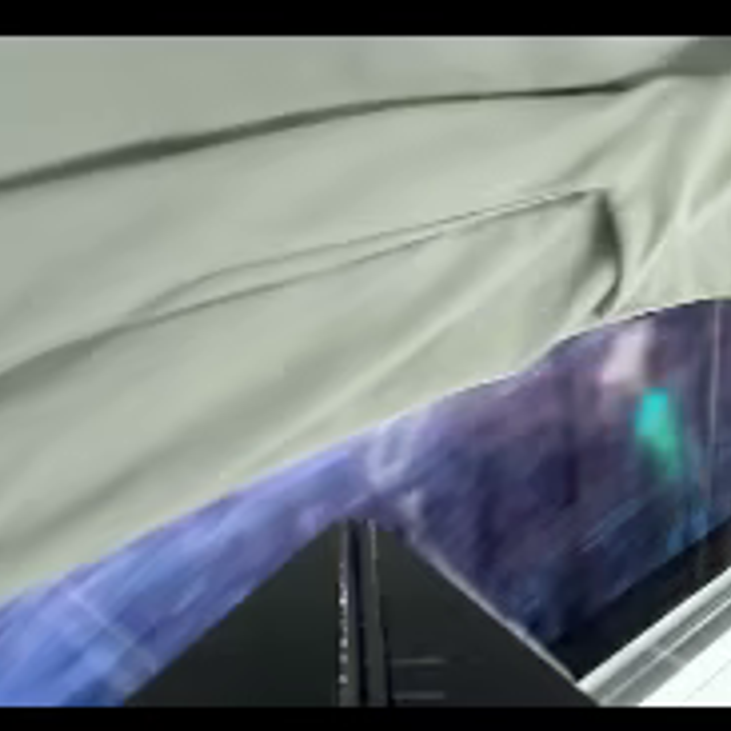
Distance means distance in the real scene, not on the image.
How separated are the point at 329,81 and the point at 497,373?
156 mm

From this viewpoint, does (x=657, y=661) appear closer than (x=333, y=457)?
No

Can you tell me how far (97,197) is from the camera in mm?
278

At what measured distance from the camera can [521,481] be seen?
17.70 inches

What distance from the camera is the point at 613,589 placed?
0.52m

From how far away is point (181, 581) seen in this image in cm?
32.8

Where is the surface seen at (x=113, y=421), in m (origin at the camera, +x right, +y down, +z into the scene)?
(-0.079, 0.018, 0.298)

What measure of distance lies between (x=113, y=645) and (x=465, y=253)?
0.667 feet

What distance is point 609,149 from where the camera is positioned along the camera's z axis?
1.447ft

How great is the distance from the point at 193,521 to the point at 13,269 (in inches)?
4.32

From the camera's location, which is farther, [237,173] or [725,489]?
[725,489]

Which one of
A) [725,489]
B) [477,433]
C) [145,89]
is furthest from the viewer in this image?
[725,489]

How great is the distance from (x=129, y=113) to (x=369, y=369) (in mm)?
137

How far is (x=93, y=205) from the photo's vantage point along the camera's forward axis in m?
0.28

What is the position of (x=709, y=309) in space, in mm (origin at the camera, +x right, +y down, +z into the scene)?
(191, -31, 545)

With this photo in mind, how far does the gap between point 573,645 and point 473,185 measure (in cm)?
25.5

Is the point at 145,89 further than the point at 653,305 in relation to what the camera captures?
No

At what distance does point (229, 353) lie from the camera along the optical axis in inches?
12.75

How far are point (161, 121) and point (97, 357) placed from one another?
74 millimetres

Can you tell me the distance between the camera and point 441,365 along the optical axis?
15.77 inches

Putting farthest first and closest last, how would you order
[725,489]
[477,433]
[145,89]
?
[725,489]
[477,433]
[145,89]

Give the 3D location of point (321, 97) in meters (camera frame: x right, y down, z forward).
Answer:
(-0.015, -0.091, 0.328)

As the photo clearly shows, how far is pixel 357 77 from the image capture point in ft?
1.10
